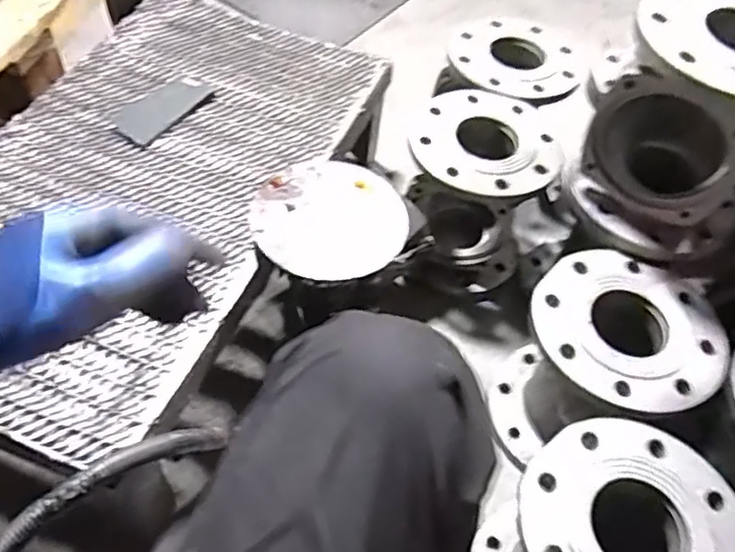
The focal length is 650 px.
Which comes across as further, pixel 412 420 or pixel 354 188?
pixel 354 188

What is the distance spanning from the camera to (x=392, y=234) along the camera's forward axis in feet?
2.296

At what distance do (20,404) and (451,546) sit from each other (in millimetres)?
430

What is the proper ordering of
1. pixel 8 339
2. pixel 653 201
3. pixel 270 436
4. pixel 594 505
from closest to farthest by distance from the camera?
pixel 8 339 → pixel 270 436 → pixel 594 505 → pixel 653 201

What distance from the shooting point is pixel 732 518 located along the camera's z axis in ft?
1.878

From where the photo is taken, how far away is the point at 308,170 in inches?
29.08

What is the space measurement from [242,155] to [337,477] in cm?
58.9

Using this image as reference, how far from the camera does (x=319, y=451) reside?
1.039ft

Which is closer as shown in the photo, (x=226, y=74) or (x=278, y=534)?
(x=278, y=534)

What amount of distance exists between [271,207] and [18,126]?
0.360m

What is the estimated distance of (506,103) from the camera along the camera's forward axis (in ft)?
2.883

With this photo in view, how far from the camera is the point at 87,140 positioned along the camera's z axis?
807mm

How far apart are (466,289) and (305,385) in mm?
635

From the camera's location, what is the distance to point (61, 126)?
812mm

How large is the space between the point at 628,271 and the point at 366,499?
0.524m

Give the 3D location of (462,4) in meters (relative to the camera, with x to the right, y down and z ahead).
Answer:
(0.198, -0.567, 1.370)

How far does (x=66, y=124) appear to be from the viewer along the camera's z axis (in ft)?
2.676

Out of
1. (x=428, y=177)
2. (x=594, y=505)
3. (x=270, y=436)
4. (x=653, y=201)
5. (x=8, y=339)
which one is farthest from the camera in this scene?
(x=428, y=177)

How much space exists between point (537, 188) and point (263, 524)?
596 mm

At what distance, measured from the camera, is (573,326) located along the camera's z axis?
2.209 feet

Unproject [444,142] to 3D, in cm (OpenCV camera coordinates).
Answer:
(9.6, -16.8, 82.8)

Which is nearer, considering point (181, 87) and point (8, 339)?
point (8, 339)

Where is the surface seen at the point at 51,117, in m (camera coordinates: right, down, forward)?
(-0.403, -0.202, 0.817)
